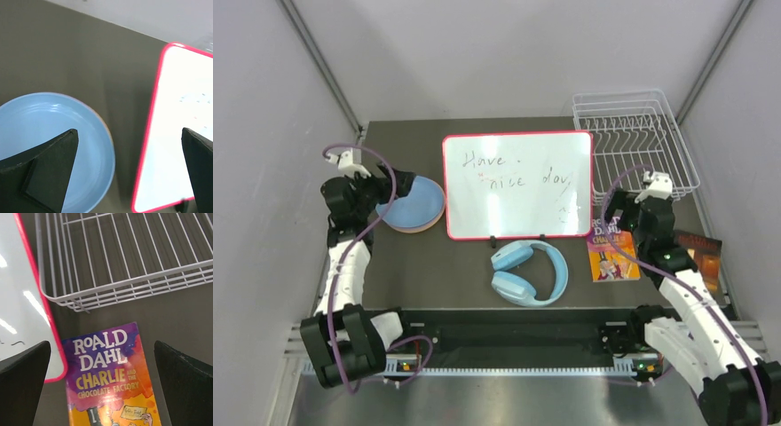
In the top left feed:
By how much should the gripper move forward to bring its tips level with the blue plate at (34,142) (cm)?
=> 6.3 cm
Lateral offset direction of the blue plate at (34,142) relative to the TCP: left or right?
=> left
